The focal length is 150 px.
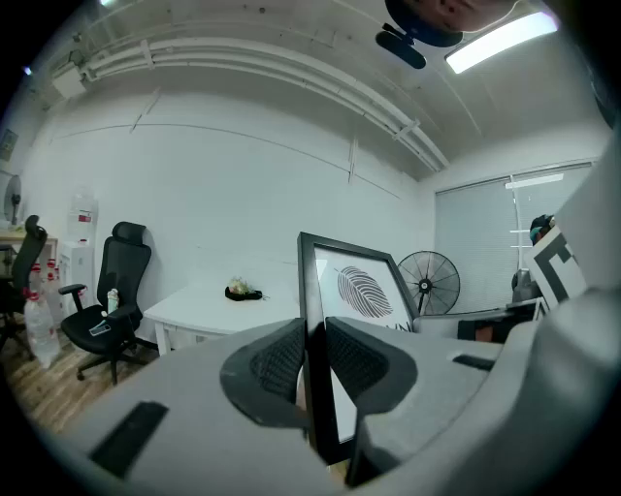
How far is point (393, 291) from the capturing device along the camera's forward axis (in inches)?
6.30

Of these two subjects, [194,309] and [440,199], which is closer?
[194,309]

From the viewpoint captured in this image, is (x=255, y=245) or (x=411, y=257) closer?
(x=255, y=245)

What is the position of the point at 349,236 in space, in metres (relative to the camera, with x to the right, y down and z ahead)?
(0.406, -0.106, 1.540)

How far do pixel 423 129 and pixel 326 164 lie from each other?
5.373 ft

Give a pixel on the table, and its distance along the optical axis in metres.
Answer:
[209,305], 0.762 metres

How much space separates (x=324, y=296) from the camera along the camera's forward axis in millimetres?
132

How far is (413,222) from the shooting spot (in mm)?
1977

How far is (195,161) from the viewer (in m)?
0.995

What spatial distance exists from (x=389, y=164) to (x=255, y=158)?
5.918 ft

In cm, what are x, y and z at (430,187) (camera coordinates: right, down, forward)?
(187.4, -94.2, 185.6)

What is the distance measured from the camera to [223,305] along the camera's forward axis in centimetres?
82.5

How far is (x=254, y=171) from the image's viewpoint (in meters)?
1.194

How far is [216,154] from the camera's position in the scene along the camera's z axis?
106.4 centimetres

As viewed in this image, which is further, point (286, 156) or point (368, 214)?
point (368, 214)

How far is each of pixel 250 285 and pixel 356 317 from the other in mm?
1228

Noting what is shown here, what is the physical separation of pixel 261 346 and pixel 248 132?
1.716 m

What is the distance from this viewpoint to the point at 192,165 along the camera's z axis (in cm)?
98.9
